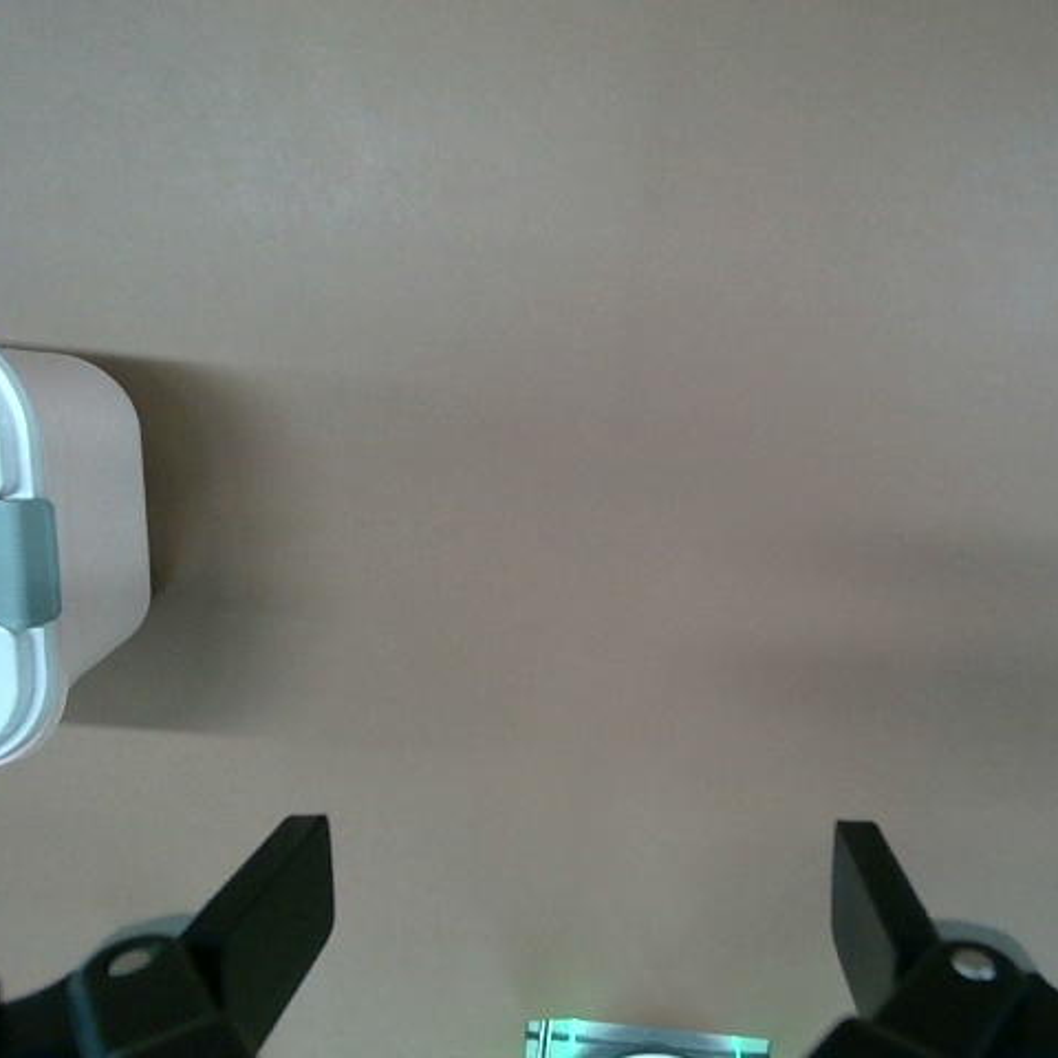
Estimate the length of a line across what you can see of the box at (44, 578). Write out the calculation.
True size ≈ 21.4 cm
Endpoints: (44, 353), (44, 741)
Apparent size = 741 − 353 = 388 px
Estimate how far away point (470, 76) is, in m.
0.501
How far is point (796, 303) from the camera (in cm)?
53.3
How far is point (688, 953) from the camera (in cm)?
65.1
